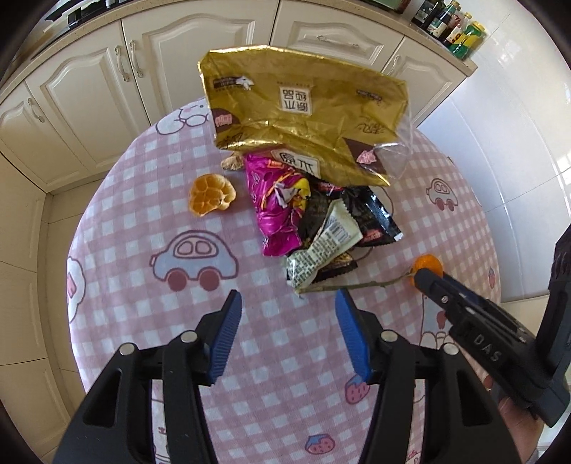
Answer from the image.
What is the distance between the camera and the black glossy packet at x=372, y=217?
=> Approximately 18.2 centimetres.
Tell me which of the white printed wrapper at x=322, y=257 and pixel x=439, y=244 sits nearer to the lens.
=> The white printed wrapper at x=322, y=257.
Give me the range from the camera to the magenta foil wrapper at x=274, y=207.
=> Approximately 15.2 centimetres.
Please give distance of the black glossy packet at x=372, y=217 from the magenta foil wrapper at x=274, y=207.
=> Approximately 8.9 centimetres.
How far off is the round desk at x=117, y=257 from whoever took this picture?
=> Approximately 14.0 centimetres.
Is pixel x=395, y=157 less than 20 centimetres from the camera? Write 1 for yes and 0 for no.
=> 1
